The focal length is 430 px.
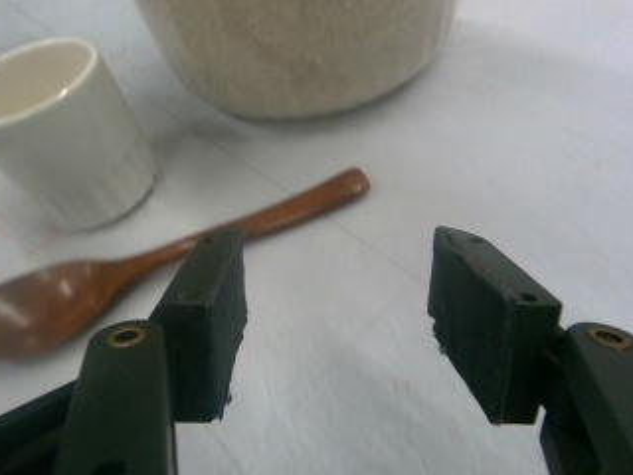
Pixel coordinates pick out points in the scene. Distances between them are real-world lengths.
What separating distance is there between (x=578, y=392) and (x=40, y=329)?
7.21 inches

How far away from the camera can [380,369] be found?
0.151 m

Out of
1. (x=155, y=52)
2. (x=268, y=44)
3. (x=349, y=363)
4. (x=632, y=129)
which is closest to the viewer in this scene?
(x=349, y=363)

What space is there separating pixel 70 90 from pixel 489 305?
0.165m

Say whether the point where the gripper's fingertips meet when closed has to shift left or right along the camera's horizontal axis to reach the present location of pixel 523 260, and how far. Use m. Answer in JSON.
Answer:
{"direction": "right", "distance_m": 0.075}

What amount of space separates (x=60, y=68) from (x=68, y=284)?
0.340 feet

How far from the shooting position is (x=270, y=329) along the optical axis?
16.5 centimetres

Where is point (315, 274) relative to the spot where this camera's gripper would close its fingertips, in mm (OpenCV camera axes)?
(-5, 9, 65)

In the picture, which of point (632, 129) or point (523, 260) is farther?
point (632, 129)

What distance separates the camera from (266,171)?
21.8 centimetres

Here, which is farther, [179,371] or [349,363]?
[349,363]

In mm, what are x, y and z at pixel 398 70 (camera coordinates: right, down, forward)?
(40, -81, 210)

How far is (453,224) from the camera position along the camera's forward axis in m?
0.183

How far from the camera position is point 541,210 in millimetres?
181

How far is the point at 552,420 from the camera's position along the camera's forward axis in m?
0.069

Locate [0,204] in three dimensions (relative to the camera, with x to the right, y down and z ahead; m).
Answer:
(-0.178, -0.018, 0.233)

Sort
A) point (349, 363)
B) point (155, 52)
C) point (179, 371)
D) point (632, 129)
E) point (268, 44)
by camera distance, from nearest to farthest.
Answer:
point (179, 371)
point (349, 363)
point (268, 44)
point (632, 129)
point (155, 52)

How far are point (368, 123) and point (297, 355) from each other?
130mm

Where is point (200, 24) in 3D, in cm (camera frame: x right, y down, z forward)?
(-5.0, -9.1, 18.1)

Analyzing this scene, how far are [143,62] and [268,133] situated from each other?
0.142 m

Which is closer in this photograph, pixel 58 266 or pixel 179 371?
pixel 179 371

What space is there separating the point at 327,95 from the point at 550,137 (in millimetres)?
107

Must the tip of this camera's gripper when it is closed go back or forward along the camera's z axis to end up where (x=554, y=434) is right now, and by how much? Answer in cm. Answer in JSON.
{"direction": "back", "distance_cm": 4.5}

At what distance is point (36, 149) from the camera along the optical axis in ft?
0.541

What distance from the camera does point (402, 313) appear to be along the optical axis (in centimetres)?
16.2

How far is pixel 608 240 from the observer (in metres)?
0.169

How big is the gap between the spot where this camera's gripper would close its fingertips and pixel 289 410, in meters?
0.064
